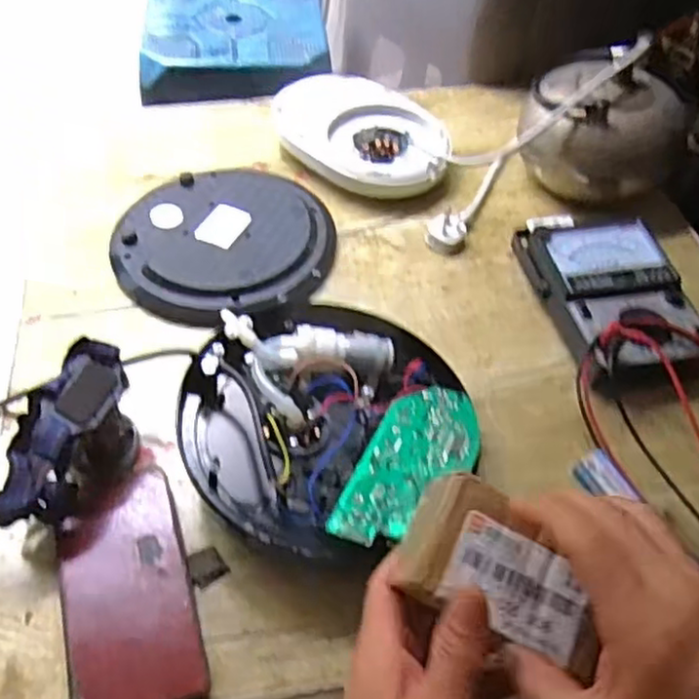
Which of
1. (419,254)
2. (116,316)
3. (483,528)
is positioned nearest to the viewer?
(483,528)

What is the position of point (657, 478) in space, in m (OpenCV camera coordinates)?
(0.233, 0.097, 0.530)

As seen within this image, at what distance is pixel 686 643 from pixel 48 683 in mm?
372

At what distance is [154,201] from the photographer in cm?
70.9

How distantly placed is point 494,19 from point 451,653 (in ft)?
2.656

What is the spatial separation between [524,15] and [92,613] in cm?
82.8

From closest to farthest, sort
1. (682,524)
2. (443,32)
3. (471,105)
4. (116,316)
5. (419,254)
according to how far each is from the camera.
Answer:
(682,524), (116,316), (419,254), (471,105), (443,32)

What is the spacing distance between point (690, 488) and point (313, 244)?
39.0 cm

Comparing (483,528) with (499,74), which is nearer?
(483,528)

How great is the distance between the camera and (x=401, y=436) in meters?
0.513

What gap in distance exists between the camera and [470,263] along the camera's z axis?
68.7 centimetres

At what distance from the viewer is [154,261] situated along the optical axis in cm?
65.4

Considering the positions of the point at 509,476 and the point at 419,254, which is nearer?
the point at 509,476

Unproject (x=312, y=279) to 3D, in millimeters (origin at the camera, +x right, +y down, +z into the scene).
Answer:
(-35, -66, 656)

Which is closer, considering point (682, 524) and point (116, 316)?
point (682, 524)

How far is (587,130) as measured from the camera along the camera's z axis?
68.2 cm

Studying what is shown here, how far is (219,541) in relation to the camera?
1.660ft

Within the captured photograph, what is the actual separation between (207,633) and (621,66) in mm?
632

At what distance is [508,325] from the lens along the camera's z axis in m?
0.633

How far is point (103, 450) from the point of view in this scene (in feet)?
1.691

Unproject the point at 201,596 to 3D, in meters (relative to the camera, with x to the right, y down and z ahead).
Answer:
(-0.100, 0.166, 0.471)

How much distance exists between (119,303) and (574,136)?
0.467 meters

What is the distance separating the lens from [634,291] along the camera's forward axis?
2.024 feet
